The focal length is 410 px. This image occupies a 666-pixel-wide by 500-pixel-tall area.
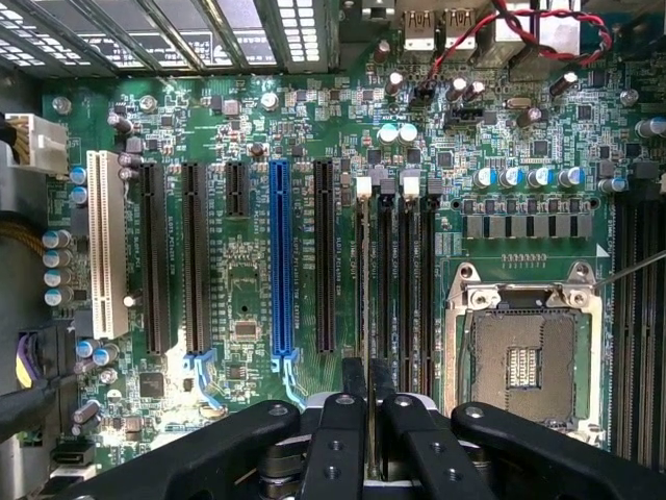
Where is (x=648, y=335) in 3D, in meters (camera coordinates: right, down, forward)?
(0.151, 0.039, 0.193)

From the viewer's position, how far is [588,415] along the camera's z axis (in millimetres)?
198

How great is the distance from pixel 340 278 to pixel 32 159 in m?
0.14

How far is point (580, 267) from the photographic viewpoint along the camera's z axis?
0.641 feet

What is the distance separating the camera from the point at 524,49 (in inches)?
6.72

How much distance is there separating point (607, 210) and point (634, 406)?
97 mm

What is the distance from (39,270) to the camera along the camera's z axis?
195 millimetres

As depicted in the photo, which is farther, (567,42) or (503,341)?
(503,341)

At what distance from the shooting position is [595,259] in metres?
0.20

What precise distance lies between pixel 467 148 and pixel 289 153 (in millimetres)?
84

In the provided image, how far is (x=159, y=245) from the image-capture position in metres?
0.19

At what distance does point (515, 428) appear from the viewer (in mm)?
94

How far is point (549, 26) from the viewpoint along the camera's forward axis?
0.529 ft

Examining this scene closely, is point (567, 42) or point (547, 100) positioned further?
point (547, 100)

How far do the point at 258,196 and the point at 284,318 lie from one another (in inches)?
2.31

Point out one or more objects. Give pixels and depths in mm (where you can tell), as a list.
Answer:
- ram (370,417)
- green board (261,303): 197 mm

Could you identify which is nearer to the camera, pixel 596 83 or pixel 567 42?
pixel 567 42

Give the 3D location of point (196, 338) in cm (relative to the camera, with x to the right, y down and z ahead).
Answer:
(-6.3, 3.9, 19.1)
